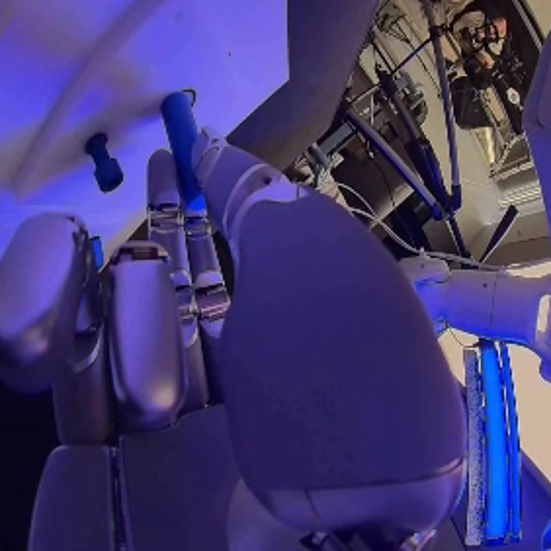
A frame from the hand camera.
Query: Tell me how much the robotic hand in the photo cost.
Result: Can't tell from the photo.
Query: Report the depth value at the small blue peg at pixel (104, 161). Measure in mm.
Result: It's about 102 millimetres away.
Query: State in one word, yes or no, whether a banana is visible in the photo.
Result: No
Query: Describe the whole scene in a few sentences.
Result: A robotic hand with jointed, smooth metallic-looking fingers fills much of the view, with its fingers near a blue cylindrical piece by a pale surface lit in blue-violet. A second, dark peg-like piece sticks out from the same surface to the left. On the right are dark tripod-like legs, loose cables, a pale robotic-looking part and some bright blue strips.
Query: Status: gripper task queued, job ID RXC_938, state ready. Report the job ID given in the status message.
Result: The job ID is RXC_938.
